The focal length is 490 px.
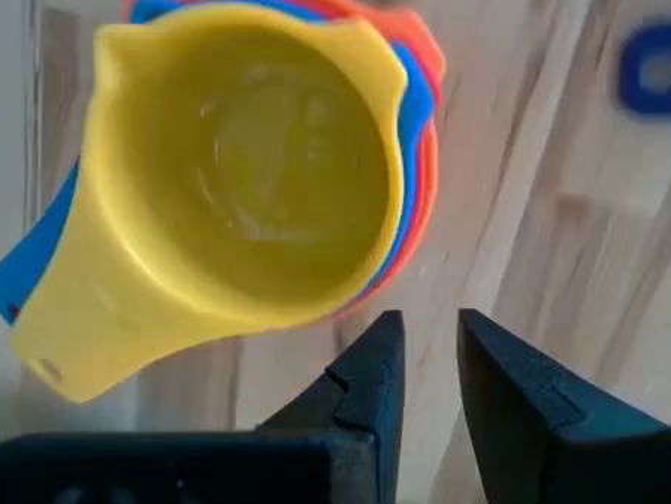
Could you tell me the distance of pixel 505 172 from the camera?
16.0 centimetres

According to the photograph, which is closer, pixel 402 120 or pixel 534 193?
pixel 402 120

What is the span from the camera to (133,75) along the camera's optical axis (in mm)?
109

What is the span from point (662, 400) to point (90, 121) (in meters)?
0.206

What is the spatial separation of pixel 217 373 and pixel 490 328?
0.143 metres

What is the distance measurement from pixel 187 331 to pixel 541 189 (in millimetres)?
120

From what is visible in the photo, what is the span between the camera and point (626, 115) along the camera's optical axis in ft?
0.481

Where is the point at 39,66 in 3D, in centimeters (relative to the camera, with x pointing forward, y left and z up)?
(18.1, 10.4, 6.5)

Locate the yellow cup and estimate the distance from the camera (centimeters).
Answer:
(248, 165), 13.9 centimeters

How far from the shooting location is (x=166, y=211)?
0.414 feet

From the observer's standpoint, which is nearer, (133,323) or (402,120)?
(402,120)

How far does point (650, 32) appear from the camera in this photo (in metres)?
0.135

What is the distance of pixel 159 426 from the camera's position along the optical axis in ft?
0.722

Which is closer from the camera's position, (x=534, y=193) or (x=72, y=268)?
(x=72, y=268)

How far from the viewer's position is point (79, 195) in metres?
0.111

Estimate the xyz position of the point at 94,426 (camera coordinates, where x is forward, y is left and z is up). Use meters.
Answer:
(0.227, 0.106, -0.078)

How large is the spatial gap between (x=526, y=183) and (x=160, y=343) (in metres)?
0.123

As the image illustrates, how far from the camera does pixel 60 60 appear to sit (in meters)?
0.179
